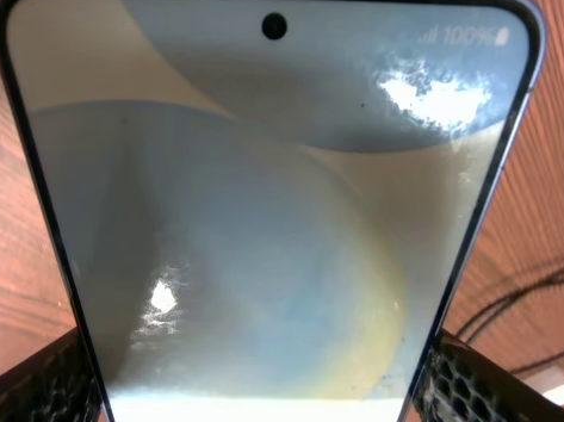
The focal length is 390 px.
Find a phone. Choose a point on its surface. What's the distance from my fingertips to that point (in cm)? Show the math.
Where the fingertips would meet: pixel (264, 345), depth ~ 9.5 cm
Phone: pixel (268, 131), depth ~ 6.0 cm
Forward = object depth - fingertip depth = 6.0 - 9.5 = -3.5 cm
Right of the fingertips ~ 0.1 cm
Down from the fingertips ~ -4.6 cm
Distance = sqrt(forward**2 + right**2 + down**2) = sqrt((-3.5)**2 + 0.1**2 + (-4.6)**2) = 5.8 cm
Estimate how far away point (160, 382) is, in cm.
8.8
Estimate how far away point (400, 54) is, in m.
0.06
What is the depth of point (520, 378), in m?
0.47
